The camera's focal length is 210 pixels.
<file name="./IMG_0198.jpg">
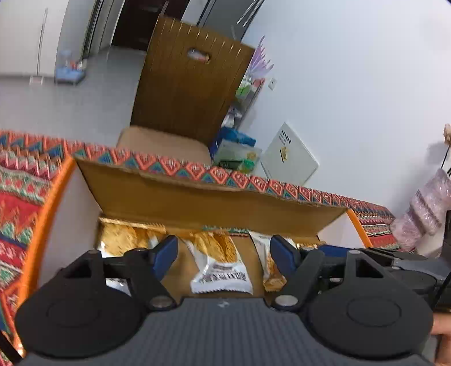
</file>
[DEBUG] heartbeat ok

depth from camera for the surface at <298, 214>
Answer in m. I'd say 0.23 meters.
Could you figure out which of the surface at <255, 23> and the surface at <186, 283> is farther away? The surface at <255, 23> is the farther one.
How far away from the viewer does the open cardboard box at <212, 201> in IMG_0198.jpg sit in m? 0.19 meters.
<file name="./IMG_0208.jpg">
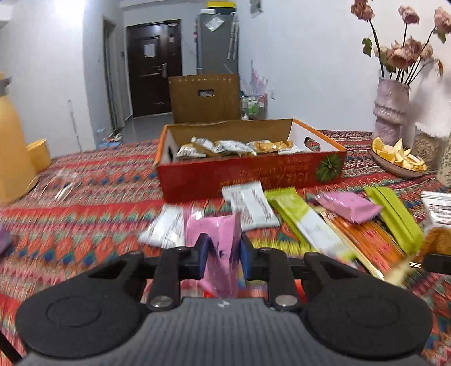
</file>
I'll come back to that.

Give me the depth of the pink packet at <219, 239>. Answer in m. It's 0.13 meters away.
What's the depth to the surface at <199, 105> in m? That's 1.12 meters.
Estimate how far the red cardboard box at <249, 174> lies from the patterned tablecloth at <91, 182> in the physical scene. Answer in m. Around 0.33 meters, point to point.
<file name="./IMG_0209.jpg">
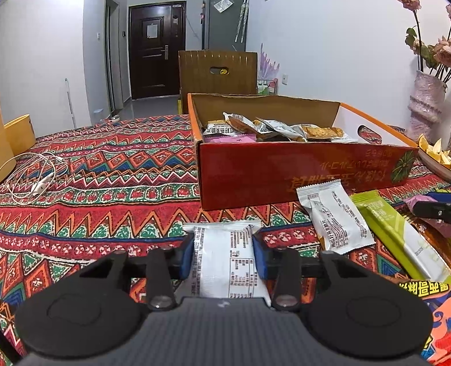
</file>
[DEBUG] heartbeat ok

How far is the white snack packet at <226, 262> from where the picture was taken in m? I'd say 0.12 meters.
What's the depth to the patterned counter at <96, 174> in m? Somewhere near 0.26 meters.
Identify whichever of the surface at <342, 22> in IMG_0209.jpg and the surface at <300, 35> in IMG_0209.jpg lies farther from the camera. The surface at <300, 35> in IMG_0209.jpg is further.
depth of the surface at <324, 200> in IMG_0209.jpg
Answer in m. Approximately 0.20 meters.
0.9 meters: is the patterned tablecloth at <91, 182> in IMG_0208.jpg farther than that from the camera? No.
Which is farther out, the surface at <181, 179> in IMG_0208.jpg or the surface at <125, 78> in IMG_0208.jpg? The surface at <125, 78> in IMG_0208.jpg, it's more distant.
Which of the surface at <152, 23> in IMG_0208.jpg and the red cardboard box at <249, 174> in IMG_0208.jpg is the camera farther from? The surface at <152, 23> in IMG_0208.jpg is the more distant one.
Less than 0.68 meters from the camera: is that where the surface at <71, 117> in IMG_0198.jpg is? No.
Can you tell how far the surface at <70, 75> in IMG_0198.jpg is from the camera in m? 1.61 meters, roughly.
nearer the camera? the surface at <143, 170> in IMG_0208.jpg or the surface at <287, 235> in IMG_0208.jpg It's the surface at <287, 235> in IMG_0208.jpg.
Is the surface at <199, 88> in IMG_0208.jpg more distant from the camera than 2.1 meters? No.
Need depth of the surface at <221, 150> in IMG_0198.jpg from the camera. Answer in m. Its depth is about 1.38 meters.
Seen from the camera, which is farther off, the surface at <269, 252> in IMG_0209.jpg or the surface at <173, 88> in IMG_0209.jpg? The surface at <173, 88> in IMG_0209.jpg, I'd say.
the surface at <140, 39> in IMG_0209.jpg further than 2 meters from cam Yes.
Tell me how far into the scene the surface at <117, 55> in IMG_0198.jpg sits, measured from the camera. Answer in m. Around 2.83 meters.
